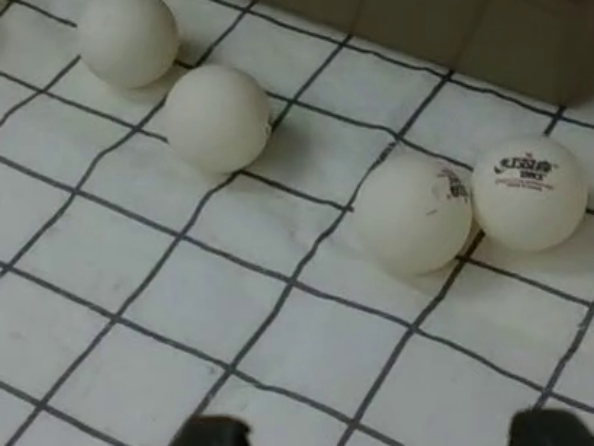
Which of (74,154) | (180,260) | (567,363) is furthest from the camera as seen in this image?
(74,154)

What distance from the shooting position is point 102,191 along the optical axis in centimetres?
49.4

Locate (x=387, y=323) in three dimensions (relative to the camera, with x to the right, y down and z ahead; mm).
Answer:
(30, 34, 441)

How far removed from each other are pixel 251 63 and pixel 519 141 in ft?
0.45

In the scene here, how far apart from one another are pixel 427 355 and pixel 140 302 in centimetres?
10.2

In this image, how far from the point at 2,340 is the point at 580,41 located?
0.744ft

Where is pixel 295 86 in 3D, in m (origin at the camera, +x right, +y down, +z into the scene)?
(-0.001, -0.054, 0.523)

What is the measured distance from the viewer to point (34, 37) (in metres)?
0.56

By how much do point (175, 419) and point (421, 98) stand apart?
0.544 feet

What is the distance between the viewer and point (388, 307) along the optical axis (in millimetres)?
445

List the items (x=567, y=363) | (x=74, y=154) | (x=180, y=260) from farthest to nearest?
1. (x=74, y=154)
2. (x=180, y=260)
3. (x=567, y=363)

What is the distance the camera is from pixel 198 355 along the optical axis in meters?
0.44

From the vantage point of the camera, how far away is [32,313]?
0.46 m

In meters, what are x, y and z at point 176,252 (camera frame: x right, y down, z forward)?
(-0.043, 0.010, 0.472)

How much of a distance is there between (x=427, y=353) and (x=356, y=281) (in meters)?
0.04

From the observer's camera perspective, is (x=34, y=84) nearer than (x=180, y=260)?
No

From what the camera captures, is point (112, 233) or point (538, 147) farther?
point (112, 233)

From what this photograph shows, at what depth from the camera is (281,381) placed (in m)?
0.43

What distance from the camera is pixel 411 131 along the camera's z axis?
19.70 inches

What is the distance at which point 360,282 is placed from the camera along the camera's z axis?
17.88 inches

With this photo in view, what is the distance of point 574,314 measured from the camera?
0.44 meters

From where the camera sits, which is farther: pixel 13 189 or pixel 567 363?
pixel 13 189

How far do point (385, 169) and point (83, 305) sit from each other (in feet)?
0.38
